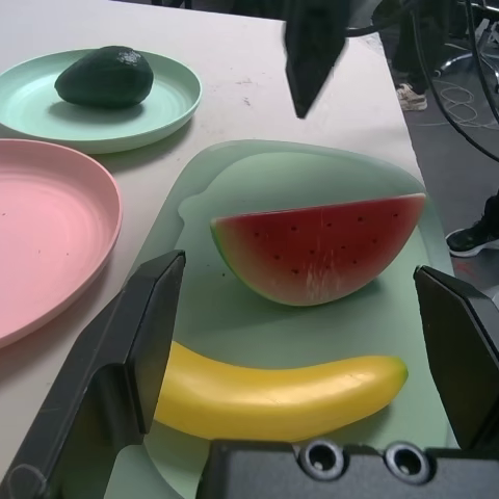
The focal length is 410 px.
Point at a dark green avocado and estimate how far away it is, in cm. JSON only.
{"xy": [105, 77], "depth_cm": 35.9}
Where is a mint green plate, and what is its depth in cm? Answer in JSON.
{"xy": [38, 113], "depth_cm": 37.3}
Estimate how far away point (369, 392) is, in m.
0.182
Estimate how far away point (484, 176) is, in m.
1.720
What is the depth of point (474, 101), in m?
2.214
